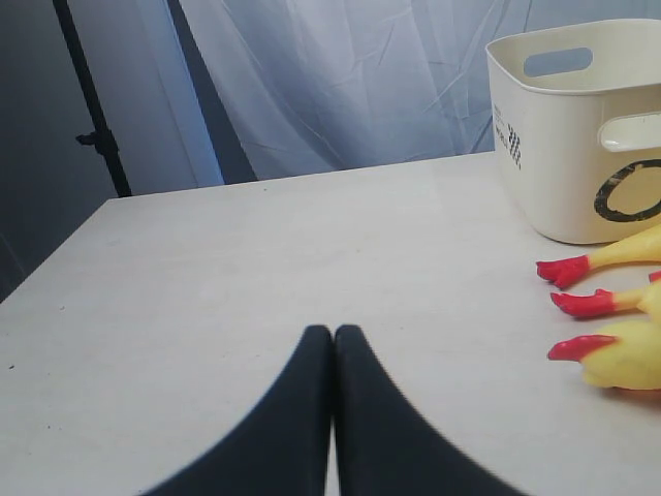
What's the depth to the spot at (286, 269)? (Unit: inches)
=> 20.0 inches
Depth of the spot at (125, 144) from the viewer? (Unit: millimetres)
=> 1122 millimetres
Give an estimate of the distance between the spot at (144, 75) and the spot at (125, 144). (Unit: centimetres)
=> 16.8 centimetres
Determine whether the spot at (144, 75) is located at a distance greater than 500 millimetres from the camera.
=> yes
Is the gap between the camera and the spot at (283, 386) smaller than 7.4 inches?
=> yes
